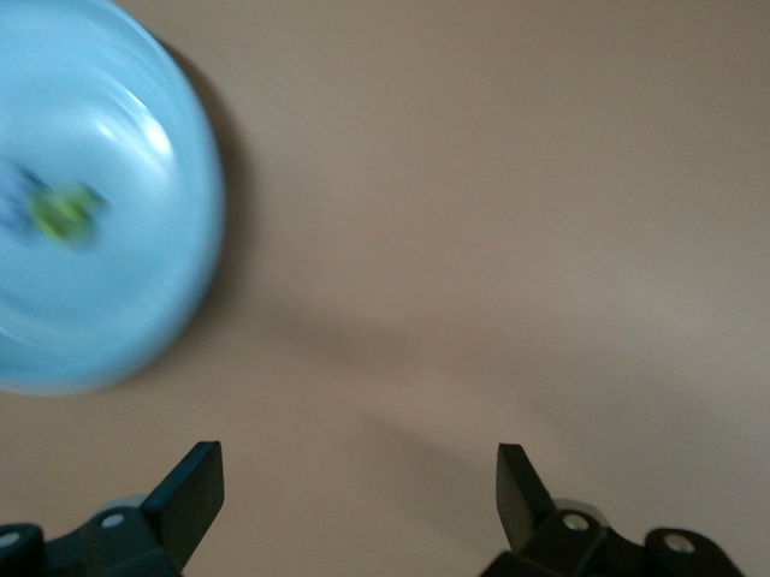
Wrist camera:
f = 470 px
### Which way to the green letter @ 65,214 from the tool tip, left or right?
left

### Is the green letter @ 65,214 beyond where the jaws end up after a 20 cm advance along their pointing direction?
no

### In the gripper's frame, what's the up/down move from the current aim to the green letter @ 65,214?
9.6 cm up

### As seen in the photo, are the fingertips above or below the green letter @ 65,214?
below

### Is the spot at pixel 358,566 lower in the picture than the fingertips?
yes

